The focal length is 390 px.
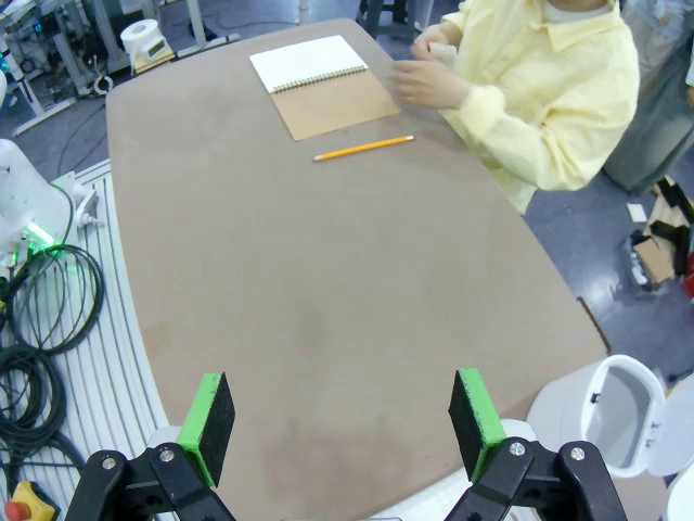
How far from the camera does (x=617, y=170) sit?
1791 mm

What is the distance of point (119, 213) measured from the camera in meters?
0.556

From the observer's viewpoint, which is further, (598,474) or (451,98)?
(451,98)

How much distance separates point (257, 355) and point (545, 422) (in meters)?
0.361

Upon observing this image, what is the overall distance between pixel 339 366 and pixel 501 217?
13.49 inches

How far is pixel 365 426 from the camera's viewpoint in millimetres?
449

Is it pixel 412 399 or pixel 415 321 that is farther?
pixel 415 321

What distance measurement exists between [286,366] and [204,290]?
0.507ft

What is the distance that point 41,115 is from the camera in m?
1.807

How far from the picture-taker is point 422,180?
0.608 meters

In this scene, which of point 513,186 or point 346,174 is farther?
point 513,186

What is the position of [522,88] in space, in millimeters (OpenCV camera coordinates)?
(295, -307, 567)

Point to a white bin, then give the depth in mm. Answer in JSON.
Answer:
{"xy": [607, 407], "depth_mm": 419}

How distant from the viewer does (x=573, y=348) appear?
502 millimetres

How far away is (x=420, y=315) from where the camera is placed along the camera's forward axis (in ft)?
1.684

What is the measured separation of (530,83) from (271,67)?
0.494m

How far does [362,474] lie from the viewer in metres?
0.424

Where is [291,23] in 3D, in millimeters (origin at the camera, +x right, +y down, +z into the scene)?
(-376, -1684, 2294)
